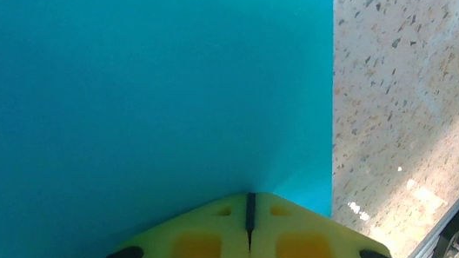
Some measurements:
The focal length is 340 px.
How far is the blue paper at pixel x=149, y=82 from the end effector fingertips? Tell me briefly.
It measures 5.2 centimetres.
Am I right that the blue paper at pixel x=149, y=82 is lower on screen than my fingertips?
No.
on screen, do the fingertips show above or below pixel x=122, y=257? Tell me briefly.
In the camera image, the fingertips are above pixel x=122, y=257.
